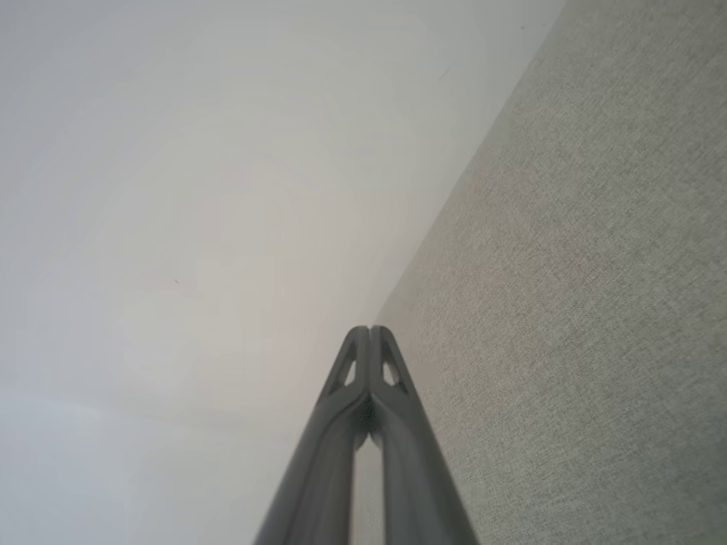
- further back: the surface at (692, 197) or the surface at (358, 54): The surface at (358, 54)
- lens-to-surface at (629, 405) distance: 5.6in
- the surface at (129, 258) distance from viewpoint: 27.0in
- distance from camera to the surface at (385, 45): 19.2in
- the surface at (294, 343) depth value: 34.1in
- distance from the surface at (129, 258) to the surface at (385, 45): 22.6in
- real distance the surface at (629, 405) to the surface at (358, 54): 19.9in
